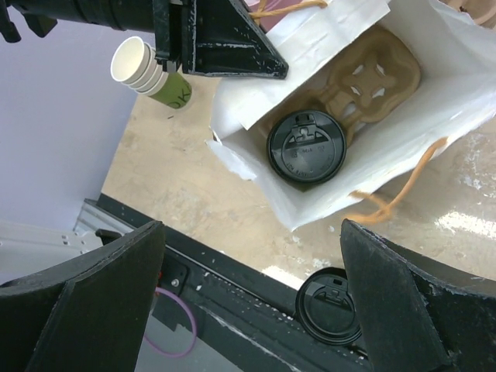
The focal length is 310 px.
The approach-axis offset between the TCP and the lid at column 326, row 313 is 0.050m.
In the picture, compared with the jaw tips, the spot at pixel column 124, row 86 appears higher.
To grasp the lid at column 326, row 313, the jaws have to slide right.
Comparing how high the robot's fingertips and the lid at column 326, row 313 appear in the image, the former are higher.
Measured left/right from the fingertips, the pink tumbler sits 0.013m right.
